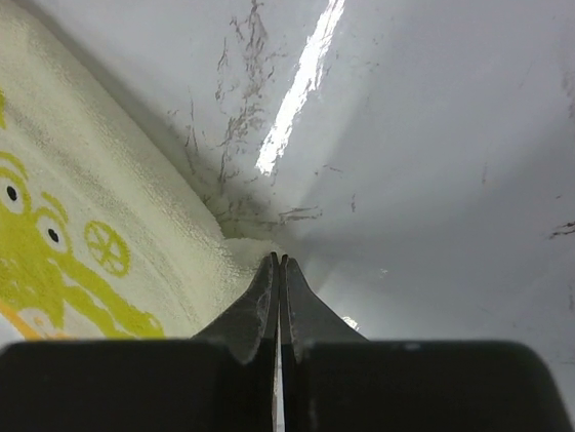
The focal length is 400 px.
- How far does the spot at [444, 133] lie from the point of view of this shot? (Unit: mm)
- Depth: 116 millimeters.
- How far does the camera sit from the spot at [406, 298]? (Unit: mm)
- 144 millimeters, roughly.
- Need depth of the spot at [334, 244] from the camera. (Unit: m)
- Its depth is about 0.150 meters.
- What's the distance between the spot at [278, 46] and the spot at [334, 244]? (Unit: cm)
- I'd say 7.2 centimeters.
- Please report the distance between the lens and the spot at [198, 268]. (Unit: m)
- About 0.172 meters from the camera.
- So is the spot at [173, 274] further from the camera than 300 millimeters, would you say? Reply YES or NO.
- NO
